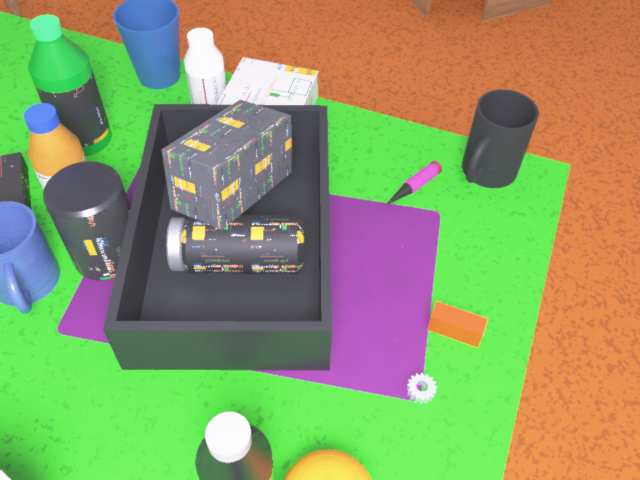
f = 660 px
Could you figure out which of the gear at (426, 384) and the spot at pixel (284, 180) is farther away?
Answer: The spot at pixel (284, 180).
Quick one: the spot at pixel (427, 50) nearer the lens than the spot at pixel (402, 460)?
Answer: Nope.
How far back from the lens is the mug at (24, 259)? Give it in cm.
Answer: 63cm.
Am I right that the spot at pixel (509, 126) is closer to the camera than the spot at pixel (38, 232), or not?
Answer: Nope.
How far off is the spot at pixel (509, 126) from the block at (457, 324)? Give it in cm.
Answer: 28cm.
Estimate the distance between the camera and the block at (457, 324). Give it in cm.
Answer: 64cm.
